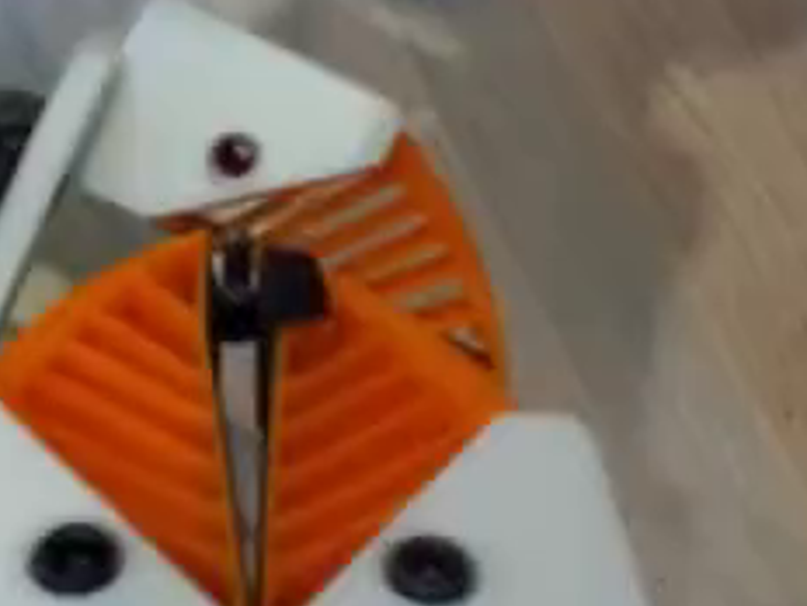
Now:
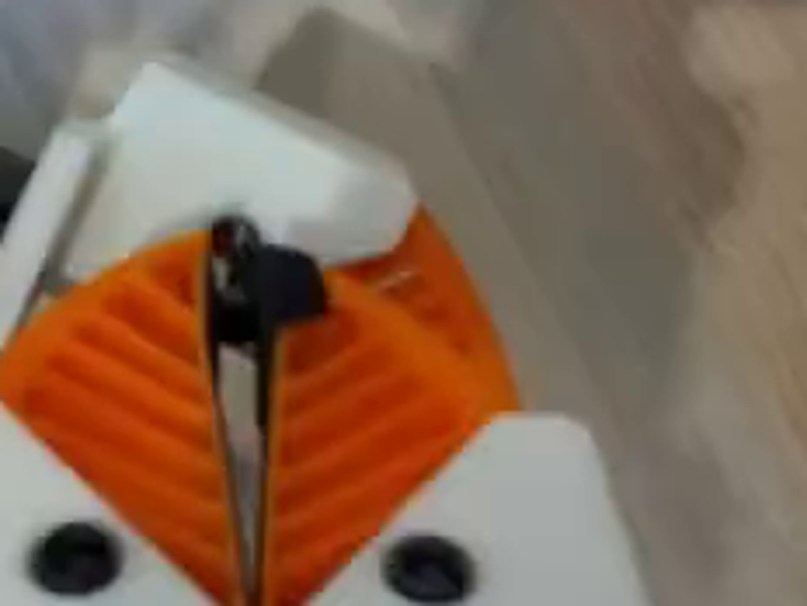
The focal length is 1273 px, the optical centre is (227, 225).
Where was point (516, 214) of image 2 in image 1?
[491, 183]
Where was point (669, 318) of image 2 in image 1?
[634, 281]
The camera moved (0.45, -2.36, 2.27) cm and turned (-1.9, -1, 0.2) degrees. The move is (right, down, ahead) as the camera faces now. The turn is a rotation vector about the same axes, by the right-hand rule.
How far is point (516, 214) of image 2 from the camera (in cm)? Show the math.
In image 1: (491, 183)
Lens distortion: small
With the camera's turn undone = (491, 183) rotated by (1.9, 1, -0.2) degrees = (514, 139)
Shift in y = 139 - 214 = -75 px
Pixels from centre = 139 - 225 = -86 px
Depth = (focal length × move down - pixels from centre × move ahead) / shift = (1273 × (-2.36) - (-86) × 2.27) / (-75) = (-3004.28 - (-195.22)) / (-75) = -2809.06 / (-75) = 37.5 cm
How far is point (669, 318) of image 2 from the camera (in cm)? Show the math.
In image 1: (634, 281)
Lens distortion: small
With the camera's turn undone = (634, 281) rotated by (1.9, 1, -0.2) degrees = (658, 237)
Shift in y = 237 - 318 = -81 px
Pixels from centre = 237 - 225 = 12 px
Depth = (focal length × move down - pixels from centre × move ahead) / shift = (1273 × (-2.36) - 12 × 2.27) / (-81) = (-3004.28 - 27.24) / (-81) = -3031.52 / (-81) = 37.4 cm
